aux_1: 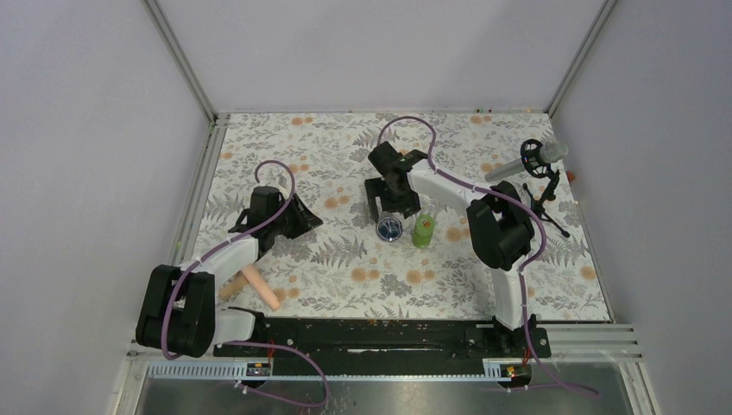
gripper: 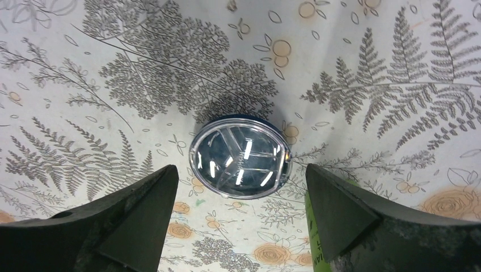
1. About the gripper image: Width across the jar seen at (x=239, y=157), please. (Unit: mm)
About 74 mm.
